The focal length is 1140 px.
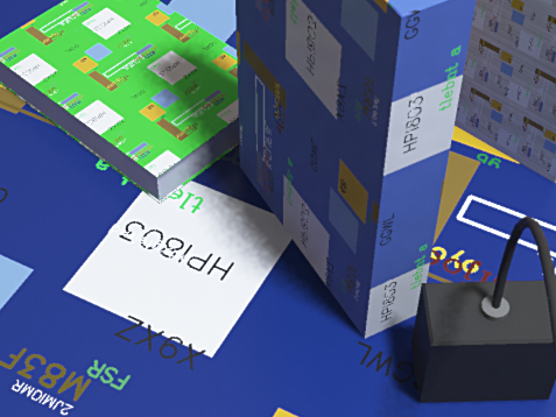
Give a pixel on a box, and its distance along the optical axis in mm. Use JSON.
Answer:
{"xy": [349, 87], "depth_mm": 714}

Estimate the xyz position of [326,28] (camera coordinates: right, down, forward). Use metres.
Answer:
(0.030, -0.111, 0.711)

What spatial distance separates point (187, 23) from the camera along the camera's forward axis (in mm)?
1038

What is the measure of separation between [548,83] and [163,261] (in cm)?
33.2

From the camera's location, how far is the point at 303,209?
0.866m

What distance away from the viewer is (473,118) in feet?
3.207

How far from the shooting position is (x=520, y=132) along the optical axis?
0.948 metres

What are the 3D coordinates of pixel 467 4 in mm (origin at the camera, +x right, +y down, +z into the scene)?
(106, -114, 642)

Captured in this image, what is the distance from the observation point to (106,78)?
0.990 metres

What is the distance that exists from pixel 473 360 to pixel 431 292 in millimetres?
54

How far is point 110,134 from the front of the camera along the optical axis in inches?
37.22

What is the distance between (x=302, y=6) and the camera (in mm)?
731

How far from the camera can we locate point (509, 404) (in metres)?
0.815

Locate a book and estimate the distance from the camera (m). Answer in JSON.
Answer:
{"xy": [127, 83], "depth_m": 0.986}
